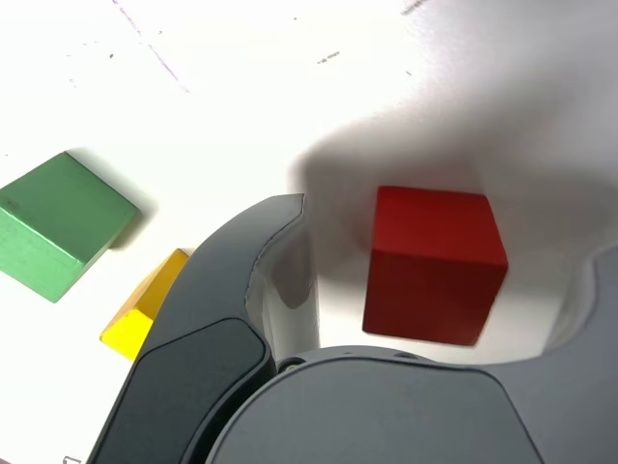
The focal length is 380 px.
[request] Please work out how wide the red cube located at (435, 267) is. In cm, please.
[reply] Around 4 cm, I'd say.
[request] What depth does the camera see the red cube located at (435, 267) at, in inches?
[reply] It's roughly 4 in from the lens.
